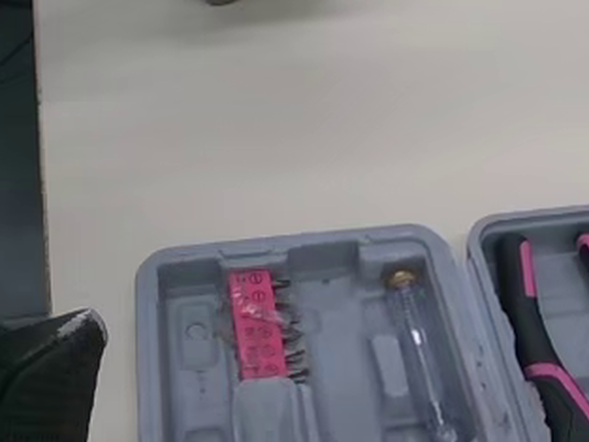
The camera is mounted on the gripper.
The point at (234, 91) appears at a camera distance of 0.36 m.
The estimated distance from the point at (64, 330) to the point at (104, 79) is 0.30 m.
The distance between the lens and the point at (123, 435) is 0.26 m.
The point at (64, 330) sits 0.09 m from the camera.
